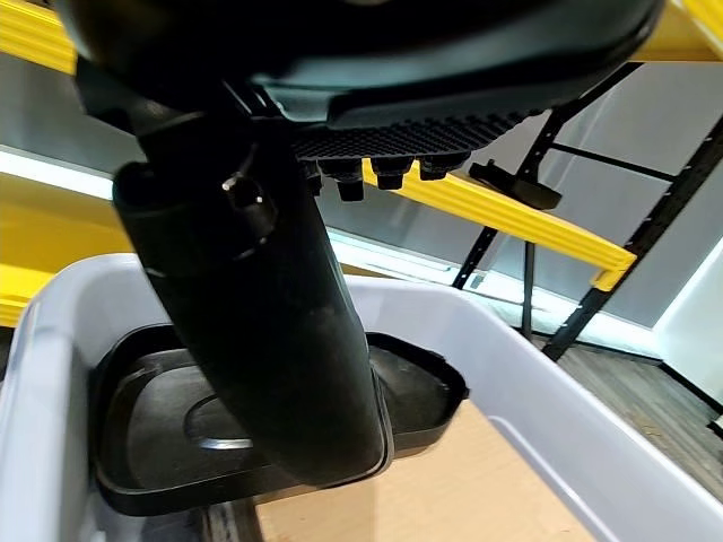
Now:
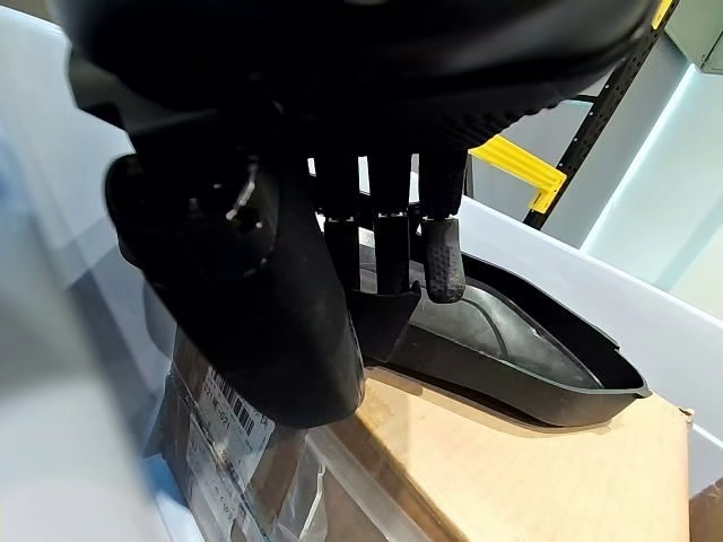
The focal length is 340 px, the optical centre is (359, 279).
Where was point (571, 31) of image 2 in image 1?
on the gripper
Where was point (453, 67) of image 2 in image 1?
on the gripper
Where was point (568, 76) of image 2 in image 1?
on the gripper
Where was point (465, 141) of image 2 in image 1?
on the gripper
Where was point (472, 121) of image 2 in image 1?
on the gripper
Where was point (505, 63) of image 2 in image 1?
on the gripper
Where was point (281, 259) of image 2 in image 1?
on the gripper
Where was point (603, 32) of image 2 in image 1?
on the gripper
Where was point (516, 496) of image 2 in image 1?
out of view
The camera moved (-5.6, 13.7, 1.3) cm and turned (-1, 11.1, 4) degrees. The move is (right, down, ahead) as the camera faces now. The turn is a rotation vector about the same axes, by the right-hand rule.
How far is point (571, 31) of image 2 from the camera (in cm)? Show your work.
Match in image 1: it moves with the camera, so can't triangulate
Depth by eye ≈ 4.7 cm
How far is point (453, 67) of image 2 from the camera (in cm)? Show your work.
Match in image 1: it moves with the camera, so can't triangulate
Depth by eye ≈ 5.1 cm
